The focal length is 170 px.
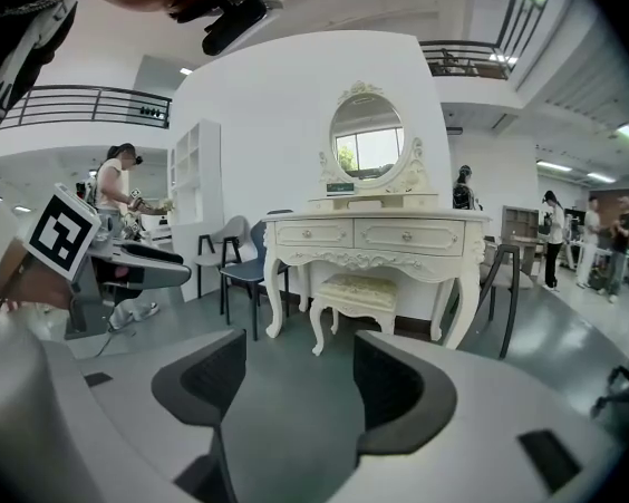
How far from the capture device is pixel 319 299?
0.69 meters

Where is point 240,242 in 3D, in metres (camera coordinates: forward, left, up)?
(1.299, 0.605, 0.071)

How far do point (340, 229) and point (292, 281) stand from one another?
75.0cm

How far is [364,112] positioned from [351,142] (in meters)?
0.19

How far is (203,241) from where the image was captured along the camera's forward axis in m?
1.34

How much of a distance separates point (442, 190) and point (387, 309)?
0.62m

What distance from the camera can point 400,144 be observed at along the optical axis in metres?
0.72

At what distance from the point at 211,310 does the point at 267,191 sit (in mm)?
1058

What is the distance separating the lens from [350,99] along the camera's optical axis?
0.75m

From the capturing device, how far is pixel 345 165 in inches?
34.77

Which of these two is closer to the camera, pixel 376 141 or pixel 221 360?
pixel 221 360

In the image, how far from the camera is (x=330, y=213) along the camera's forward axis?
0.60m

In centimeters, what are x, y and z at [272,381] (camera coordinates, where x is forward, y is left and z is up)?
(63.1, 17.7, -58.3)

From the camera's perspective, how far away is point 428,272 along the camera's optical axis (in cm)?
48.1

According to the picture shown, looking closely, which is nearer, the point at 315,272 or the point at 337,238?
the point at 337,238

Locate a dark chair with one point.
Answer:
(500, 278)

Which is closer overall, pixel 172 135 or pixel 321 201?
pixel 321 201

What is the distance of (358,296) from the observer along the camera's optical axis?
61.8 centimetres
